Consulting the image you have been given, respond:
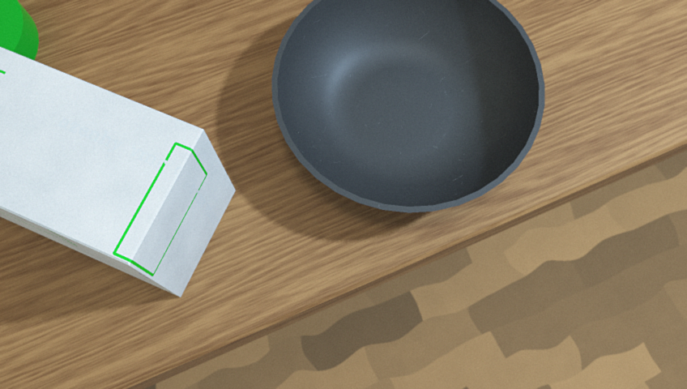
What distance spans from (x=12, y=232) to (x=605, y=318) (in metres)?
0.97

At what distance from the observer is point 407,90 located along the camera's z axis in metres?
0.35

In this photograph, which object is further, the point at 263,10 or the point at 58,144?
the point at 263,10

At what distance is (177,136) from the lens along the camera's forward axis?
258 millimetres

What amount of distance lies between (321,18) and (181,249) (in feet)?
0.48

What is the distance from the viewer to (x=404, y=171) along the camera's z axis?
336 mm

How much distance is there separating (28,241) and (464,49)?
0.861 feet

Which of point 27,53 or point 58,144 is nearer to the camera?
point 58,144

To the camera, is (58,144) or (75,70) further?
(75,70)

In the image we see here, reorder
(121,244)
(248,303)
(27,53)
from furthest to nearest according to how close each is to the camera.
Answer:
(27,53)
(248,303)
(121,244)

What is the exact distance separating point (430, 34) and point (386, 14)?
0.092 feet

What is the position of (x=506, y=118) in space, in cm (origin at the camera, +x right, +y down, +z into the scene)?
(8.8, -4.1, 33.0)

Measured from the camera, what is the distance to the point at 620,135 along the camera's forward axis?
0.35m

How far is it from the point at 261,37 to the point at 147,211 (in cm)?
15.9

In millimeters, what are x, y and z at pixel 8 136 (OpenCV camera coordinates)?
(-142, -24, 258)

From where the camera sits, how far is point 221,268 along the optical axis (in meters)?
0.32

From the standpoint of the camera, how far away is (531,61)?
32.1cm

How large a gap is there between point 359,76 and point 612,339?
869 mm

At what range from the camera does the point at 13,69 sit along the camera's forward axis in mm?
268

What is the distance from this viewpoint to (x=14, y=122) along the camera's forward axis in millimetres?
260

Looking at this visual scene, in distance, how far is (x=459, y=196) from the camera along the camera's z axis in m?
0.30

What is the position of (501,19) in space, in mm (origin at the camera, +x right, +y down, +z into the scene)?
(86, -95, 331)

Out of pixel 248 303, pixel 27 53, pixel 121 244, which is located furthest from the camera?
pixel 27 53
